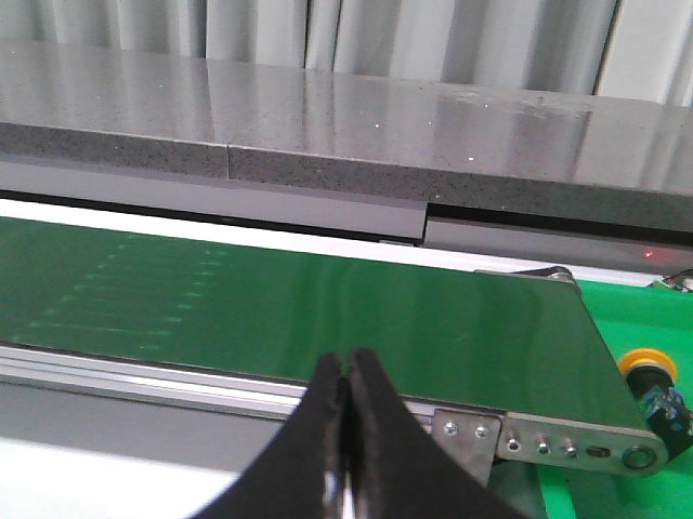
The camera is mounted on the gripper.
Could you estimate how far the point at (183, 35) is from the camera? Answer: Roughly 113.3 cm
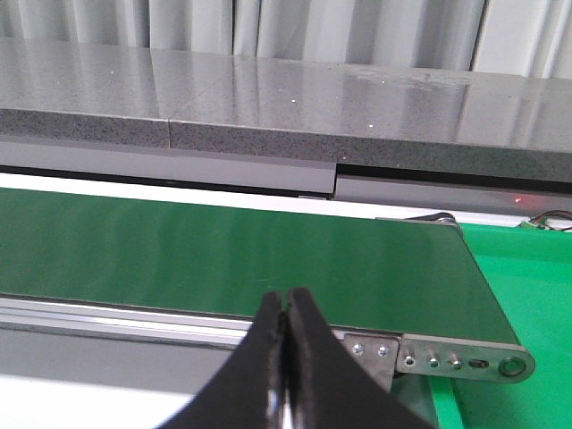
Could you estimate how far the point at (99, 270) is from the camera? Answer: Roughly 31.6 cm
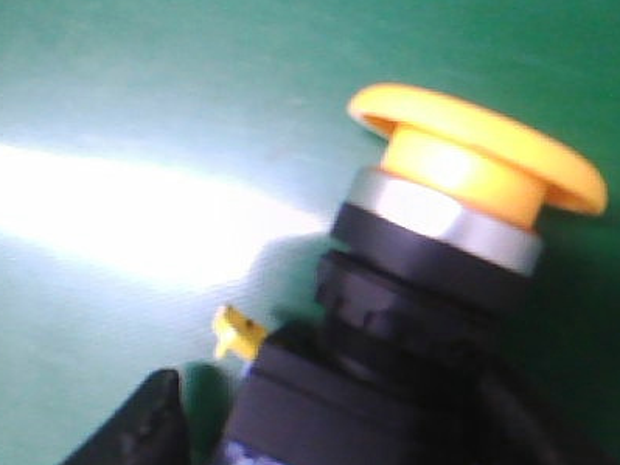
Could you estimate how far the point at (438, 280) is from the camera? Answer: Roughly 10.0 cm
